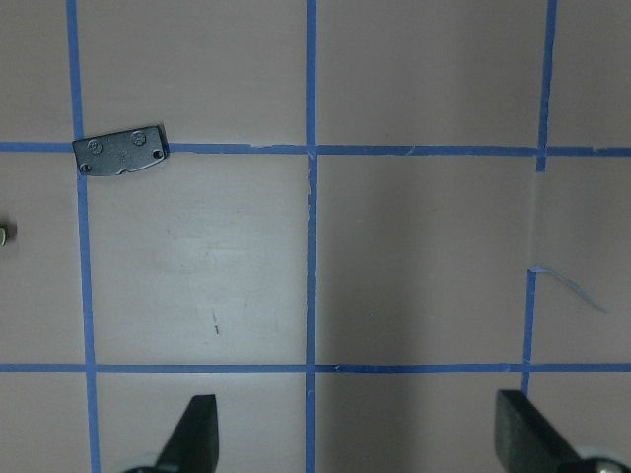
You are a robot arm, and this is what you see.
Operator: Tell me if the surface at (103, 329) is beyond 80 centimeters from the camera.
Robot: No
Operator: How far from the camera would you say the surface at (580, 406) is? [centimeters] Tell me briefly.
Robot: I'd estimate 52.0 centimeters.
Operator: Please report the distance between the lens and the surface at (464, 446). [centimeters] Tell me briefly.
Robot: 52.2 centimeters, roughly.
Operator: Find the distance between the surface at (103, 329) and the surface at (464, 446). [centimeters] Tell me briefly.
Robot: Around 42.5 centimeters.
